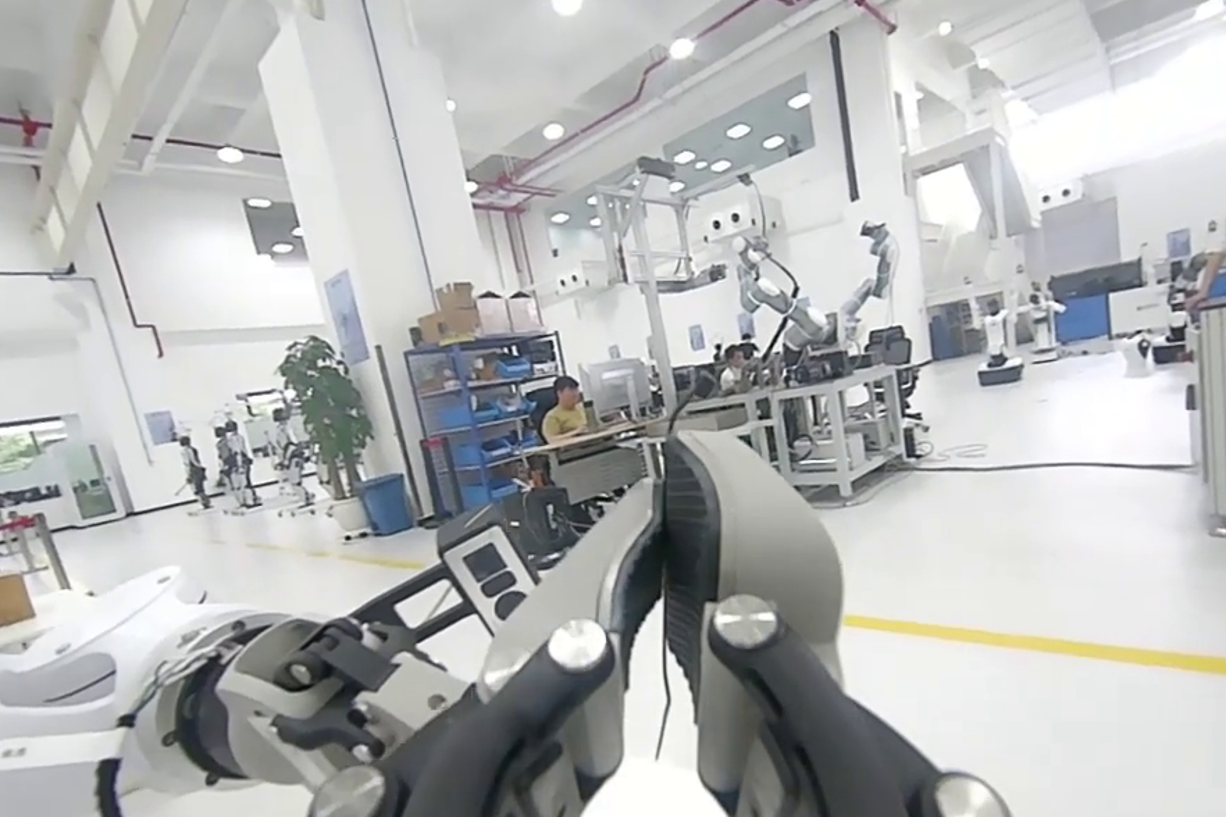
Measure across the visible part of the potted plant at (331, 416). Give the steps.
True size ~ 136.3 cm
Edge pixels: (302, 339), (359, 486)
Apparent size = sqrt((359 - 302)**2 + (486 - 339)**2) = 158 px
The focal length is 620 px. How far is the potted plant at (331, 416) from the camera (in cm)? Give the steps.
Distance from the camera = focal length * true size / apparent size = 620 * 136.3 / 158 = 534.8 cm
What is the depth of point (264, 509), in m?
6.752
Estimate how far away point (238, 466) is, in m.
6.919
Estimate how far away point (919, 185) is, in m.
6.704
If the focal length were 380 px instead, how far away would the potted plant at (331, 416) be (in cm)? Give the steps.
Distance from the camera = focal length * true size / apparent size = 380 * 136.3 / 158 = 327.8 cm
